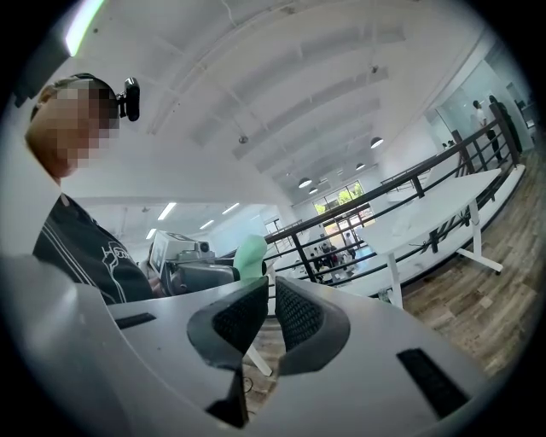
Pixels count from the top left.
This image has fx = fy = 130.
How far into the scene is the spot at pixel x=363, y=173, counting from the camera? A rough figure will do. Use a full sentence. Looking through the camera, the spot at pixel x=363, y=173 is about 635 centimeters away.
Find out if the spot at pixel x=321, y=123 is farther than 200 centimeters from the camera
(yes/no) Yes
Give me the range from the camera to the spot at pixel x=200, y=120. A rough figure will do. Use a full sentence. Looking through the camera, the spot at pixel x=200, y=120 is about 214 centimeters away.
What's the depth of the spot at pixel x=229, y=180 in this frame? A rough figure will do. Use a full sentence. Looking through the camera, the spot at pixel x=229, y=180 is about 348 centimeters away.
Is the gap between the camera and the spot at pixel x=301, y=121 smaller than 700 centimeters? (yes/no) Yes
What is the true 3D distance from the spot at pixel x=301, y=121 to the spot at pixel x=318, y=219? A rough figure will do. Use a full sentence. The vector from the spot at pixel x=301, y=121 to the spot at pixel x=318, y=219 has a length of 382 centimeters.
